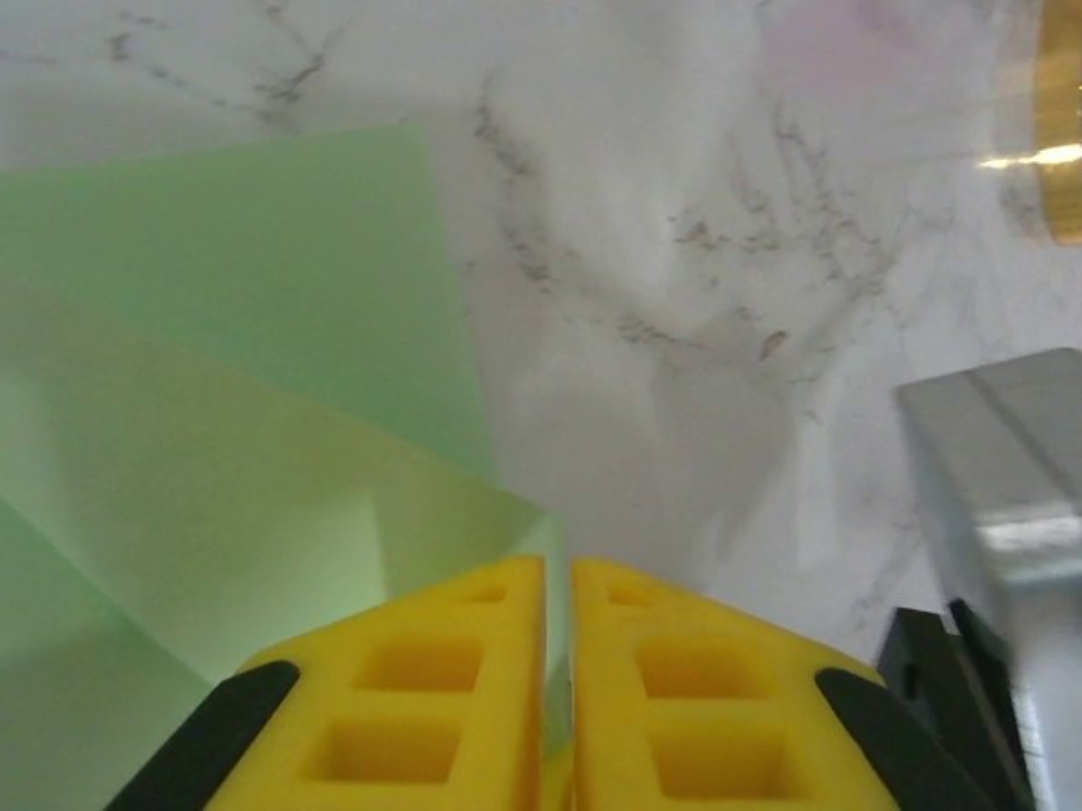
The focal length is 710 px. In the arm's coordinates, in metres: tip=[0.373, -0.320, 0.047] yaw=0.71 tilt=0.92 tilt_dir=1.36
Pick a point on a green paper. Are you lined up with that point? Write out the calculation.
Green paper: at (289, 262)
Going straight down, the gripper lands at: (433, 552)
Offset right in the picture ≈ -0.024 m
Offset up in the picture ≈ 0.044 m
Picture right, in the arm's axes = (cos(yaw), sin(yaw)) = (cos(0.71), sin(0.71)) = (0.758, 0.652)
Picture up, in the arm's axes = (-sin(yaw), cos(yaw)) = (-0.652, 0.758)
Move = offset right × picture right + offset up × picture up = -0.024 × (0.758, 0.652) + 0.044 × (-0.652, 0.758) = (-0.047, 0.018) m
Target = tip + move = (0.373, -0.320) + (-0.047, 0.018) = (0.326, -0.302) m
Length of the move = √((-0.047)² + 0.018²) = 0.050 m
Lined up (within 0.02 m)? 0.050 ≥ 0.02, so no
